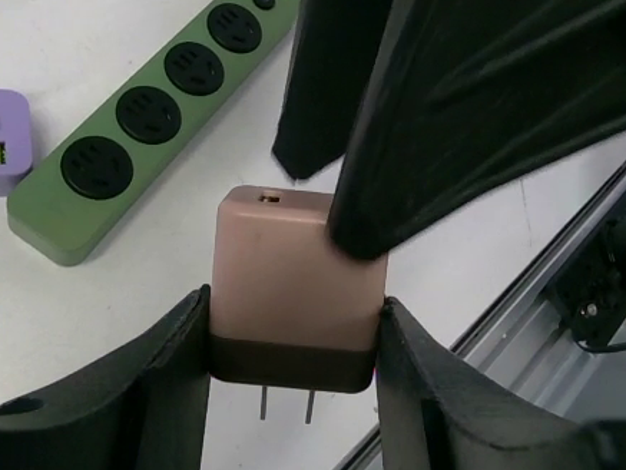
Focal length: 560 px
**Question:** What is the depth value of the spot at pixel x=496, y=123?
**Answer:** Around 0.11 m.

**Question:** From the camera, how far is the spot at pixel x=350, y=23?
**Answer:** Close to 0.15 m.

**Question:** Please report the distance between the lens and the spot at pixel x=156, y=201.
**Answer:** It's about 0.34 m away.

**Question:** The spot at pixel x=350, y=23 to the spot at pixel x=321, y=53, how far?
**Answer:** I'd say 0.01 m.

